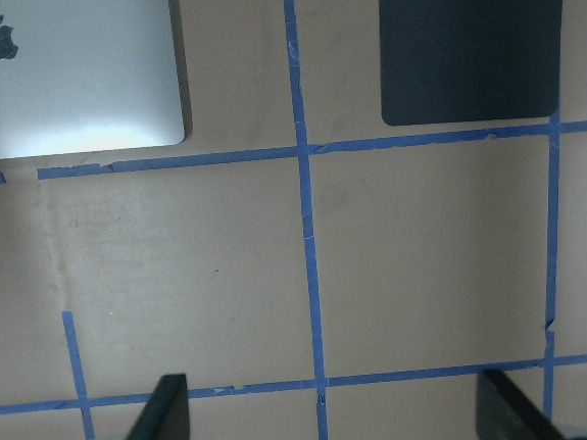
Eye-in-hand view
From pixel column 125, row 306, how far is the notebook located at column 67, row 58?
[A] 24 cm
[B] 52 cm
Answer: A
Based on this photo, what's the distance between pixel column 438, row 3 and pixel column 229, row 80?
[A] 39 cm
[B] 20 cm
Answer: B
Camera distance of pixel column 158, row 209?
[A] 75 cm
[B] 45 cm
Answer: B
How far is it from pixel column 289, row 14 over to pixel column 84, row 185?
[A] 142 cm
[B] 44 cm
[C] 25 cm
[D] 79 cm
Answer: C
